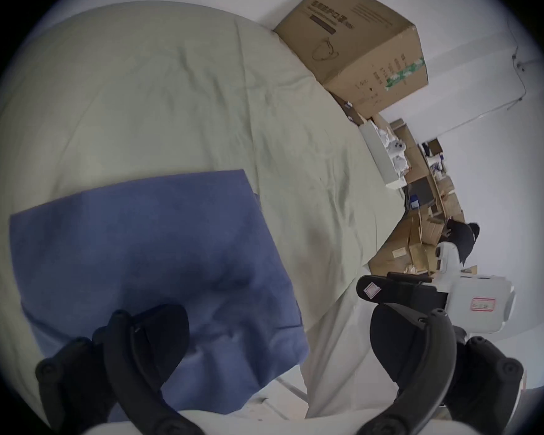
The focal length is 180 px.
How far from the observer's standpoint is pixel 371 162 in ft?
1.804

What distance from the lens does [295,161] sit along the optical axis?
26.1 cm

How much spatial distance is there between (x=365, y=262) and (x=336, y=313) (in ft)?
0.442

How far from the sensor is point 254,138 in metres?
0.222

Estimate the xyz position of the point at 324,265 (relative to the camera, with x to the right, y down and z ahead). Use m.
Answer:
(0.073, 0.067, 0.234)

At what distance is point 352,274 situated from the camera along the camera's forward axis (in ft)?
0.901

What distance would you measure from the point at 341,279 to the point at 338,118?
493 millimetres

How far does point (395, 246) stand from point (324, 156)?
100.0 centimetres

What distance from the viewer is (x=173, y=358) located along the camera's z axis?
0.171 ft

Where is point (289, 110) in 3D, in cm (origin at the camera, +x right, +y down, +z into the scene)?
(3.3, -21.0, 30.6)

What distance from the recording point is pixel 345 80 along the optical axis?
541 millimetres

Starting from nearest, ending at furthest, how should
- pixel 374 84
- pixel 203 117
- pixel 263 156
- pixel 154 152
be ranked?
1. pixel 154 152
2. pixel 203 117
3. pixel 263 156
4. pixel 374 84

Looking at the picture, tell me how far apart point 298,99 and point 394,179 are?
470 mm

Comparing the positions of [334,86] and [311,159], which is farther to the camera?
[334,86]

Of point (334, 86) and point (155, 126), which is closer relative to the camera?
point (155, 126)

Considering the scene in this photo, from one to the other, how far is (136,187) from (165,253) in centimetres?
6.1

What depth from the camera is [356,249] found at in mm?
297

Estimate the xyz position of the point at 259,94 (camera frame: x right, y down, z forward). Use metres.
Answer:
(-0.024, -0.219, 0.265)

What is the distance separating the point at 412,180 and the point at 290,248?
1602mm

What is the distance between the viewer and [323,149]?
333mm

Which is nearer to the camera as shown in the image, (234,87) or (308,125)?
(234,87)

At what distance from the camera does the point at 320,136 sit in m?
0.346

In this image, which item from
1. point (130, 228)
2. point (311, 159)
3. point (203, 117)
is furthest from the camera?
point (311, 159)
